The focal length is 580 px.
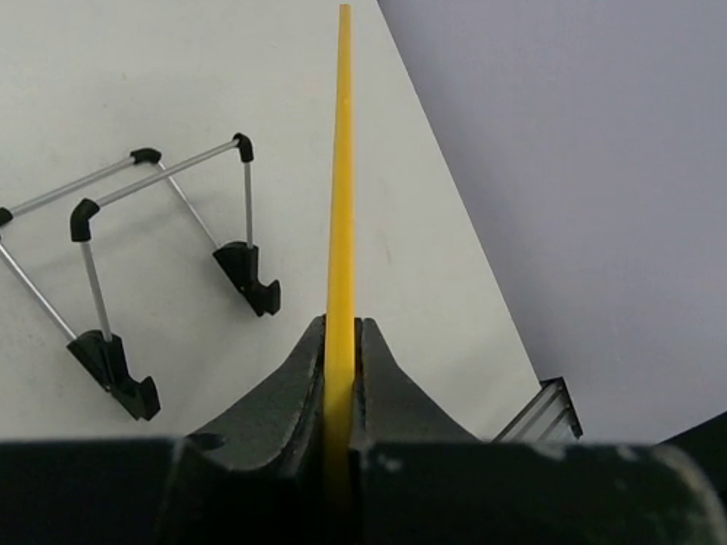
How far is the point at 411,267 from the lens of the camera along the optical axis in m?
0.71

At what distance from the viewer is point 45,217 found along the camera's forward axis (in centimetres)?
40.8

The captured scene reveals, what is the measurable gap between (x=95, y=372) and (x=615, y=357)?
698mm

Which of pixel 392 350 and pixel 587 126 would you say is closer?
pixel 392 350

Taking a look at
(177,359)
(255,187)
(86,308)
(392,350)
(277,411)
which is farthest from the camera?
(392,350)

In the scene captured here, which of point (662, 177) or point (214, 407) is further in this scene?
point (662, 177)

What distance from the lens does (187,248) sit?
485 millimetres

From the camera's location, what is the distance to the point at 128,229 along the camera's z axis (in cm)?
45.2

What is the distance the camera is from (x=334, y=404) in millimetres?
97

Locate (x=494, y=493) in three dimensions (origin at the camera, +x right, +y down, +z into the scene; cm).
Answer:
(0.7, 1.3, 3.3)

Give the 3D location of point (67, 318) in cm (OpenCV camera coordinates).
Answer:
(-20.4, 3.2, 39.6)

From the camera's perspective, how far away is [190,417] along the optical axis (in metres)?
0.44

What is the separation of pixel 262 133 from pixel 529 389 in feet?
1.71

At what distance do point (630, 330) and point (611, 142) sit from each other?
0.26 m

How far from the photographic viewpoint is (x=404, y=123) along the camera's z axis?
0.82m

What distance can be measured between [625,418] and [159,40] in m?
0.78

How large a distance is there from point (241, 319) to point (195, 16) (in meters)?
0.32

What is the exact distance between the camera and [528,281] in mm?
879

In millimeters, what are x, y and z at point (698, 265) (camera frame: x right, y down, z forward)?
(434, -8, 731)

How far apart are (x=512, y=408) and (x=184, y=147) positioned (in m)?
0.54

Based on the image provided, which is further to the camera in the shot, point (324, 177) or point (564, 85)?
point (564, 85)

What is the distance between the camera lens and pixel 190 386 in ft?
1.46

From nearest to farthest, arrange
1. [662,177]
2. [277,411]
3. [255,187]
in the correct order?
[277,411], [255,187], [662,177]
